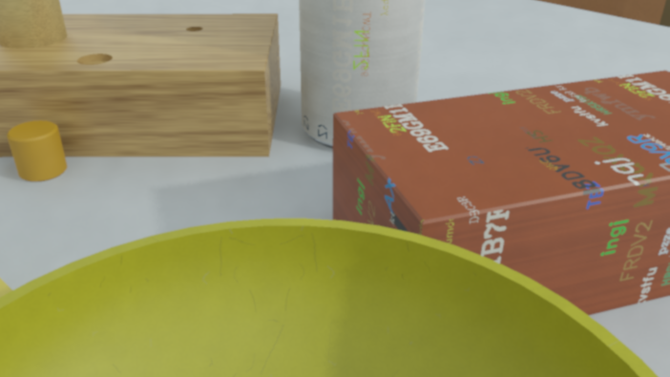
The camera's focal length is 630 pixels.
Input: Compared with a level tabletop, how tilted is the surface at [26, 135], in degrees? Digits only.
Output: 2
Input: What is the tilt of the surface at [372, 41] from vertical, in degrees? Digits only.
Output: 0
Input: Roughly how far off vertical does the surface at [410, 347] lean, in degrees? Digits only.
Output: 45
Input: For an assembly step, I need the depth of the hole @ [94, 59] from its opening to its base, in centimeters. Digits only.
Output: 0.4
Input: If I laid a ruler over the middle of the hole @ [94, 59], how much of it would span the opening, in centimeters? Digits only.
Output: 1.8
